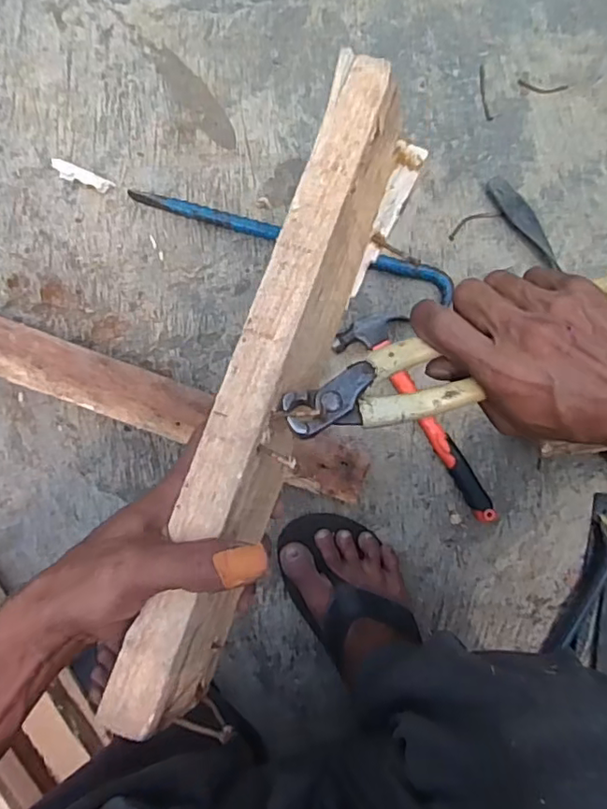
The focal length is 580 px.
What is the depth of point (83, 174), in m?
0.603
